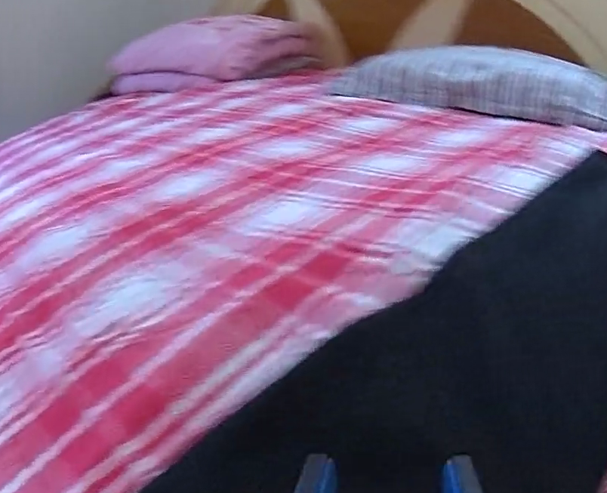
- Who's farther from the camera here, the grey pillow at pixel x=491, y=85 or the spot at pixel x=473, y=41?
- the spot at pixel x=473, y=41
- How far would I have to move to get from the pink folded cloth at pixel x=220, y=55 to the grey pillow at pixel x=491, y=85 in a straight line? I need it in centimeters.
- about 71.8 cm
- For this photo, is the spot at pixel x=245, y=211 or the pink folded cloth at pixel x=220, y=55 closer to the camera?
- the spot at pixel x=245, y=211
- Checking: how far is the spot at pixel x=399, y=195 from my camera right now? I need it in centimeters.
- about 42.5 cm
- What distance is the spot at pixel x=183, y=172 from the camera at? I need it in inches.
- about 22.8 in
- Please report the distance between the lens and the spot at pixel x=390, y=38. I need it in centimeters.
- about 123.8 cm
